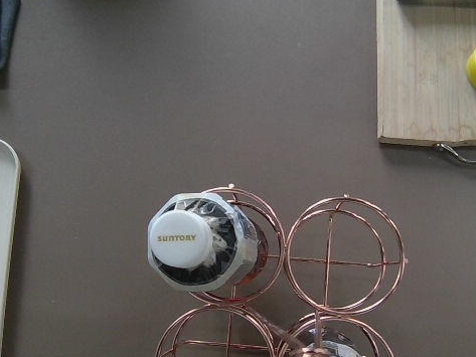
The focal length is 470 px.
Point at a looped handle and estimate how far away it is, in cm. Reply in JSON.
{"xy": [442, 146], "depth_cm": 50.1}
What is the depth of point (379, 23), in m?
0.53
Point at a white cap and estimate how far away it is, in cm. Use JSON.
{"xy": [180, 241], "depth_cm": 27.8}
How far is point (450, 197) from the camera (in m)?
0.50
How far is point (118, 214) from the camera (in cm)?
47.8
